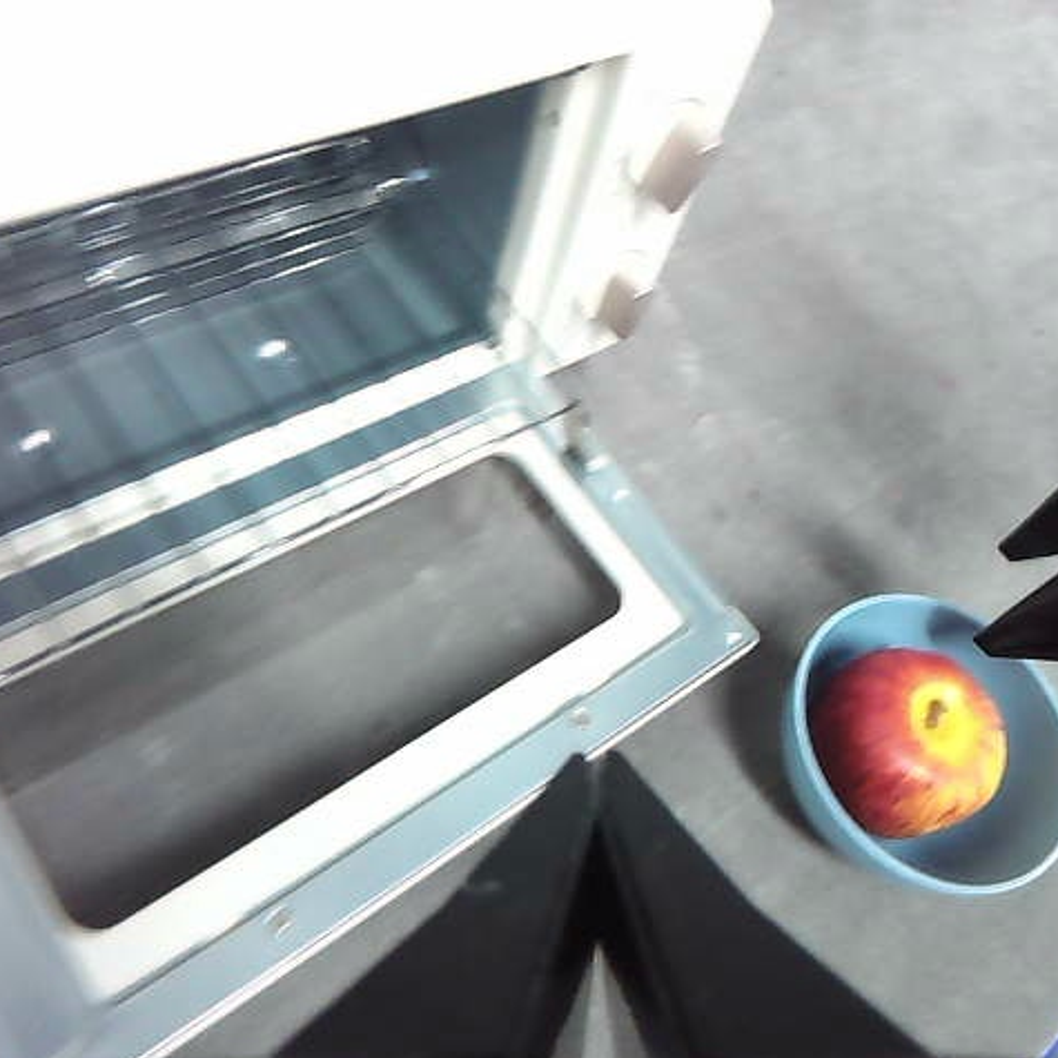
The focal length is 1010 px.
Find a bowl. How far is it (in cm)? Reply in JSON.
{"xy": [994, 851], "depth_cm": 39.8}
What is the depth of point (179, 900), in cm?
31.7
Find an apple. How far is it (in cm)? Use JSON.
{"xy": [905, 729], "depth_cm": 38.8}
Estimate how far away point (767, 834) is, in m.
0.42
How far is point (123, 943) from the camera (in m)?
0.31
